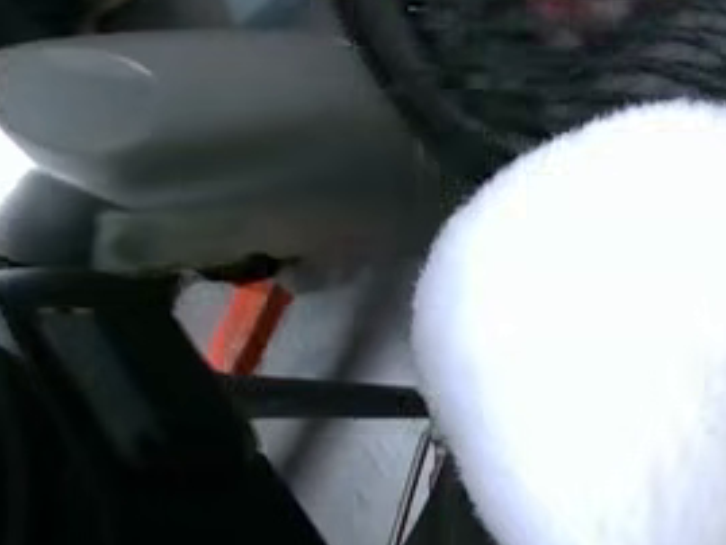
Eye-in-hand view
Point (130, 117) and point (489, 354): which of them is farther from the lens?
point (130, 117)
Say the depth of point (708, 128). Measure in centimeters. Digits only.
6.9
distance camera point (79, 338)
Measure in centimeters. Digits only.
26.2
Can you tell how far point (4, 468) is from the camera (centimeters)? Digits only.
22.7
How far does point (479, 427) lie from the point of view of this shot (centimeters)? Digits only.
6.6
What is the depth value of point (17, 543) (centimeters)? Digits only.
22.3
